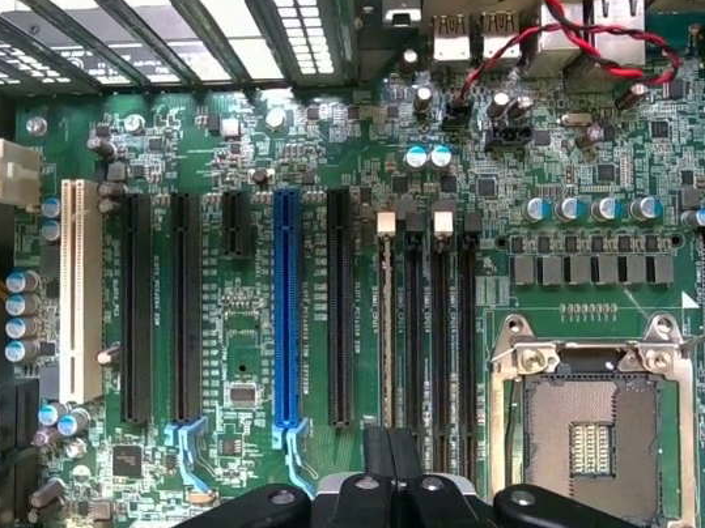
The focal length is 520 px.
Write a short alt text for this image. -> A robot gripper above a green computer motherboard inside a case.
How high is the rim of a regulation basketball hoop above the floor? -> 10 feet (about 3.05 m)
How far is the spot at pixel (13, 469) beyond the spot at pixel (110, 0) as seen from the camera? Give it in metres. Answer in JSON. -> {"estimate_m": 0.055}
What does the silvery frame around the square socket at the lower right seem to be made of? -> Metal
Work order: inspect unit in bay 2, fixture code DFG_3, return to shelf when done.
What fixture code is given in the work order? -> The fixture code is DFG_3.
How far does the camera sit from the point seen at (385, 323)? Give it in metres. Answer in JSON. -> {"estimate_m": 0.197}
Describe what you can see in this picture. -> A black gripper reaches in over a green computer motherboard with several long expansion slots, memory slots and a processor socket at the lower right.
